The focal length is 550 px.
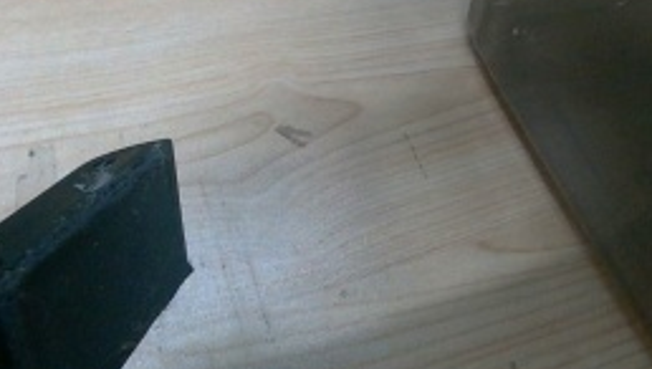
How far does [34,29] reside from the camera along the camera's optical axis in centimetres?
16.8

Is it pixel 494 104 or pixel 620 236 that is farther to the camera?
pixel 494 104

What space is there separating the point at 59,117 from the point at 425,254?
0.339ft

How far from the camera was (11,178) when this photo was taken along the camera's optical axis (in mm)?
145

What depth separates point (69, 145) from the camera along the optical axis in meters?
0.15

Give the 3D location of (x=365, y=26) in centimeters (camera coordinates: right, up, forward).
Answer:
(1.3, 5.2, 17.8)

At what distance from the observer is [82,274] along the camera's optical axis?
69mm

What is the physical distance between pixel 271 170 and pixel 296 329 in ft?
0.14

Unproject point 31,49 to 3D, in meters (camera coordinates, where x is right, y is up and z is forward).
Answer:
(-0.083, 0.039, 0.165)

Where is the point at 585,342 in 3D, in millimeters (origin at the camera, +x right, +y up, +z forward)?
(65, -40, 134)

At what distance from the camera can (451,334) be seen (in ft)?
0.44

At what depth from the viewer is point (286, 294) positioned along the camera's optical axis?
0.14 meters

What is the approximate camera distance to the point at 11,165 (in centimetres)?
14.7

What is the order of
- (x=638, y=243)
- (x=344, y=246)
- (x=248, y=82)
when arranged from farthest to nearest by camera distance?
1. (x=248, y=82)
2. (x=344, y=246)
3. (x=638, y=243)

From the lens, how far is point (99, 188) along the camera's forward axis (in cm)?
7.4

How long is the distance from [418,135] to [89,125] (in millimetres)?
90

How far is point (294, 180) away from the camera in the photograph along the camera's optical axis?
150mm

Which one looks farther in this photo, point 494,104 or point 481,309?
point 494,104

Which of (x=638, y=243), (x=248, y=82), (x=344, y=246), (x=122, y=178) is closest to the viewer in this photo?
(x=122, y=178)

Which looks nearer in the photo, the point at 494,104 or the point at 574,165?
the point at 574,165

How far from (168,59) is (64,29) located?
32mm

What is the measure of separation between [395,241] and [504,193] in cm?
3.6
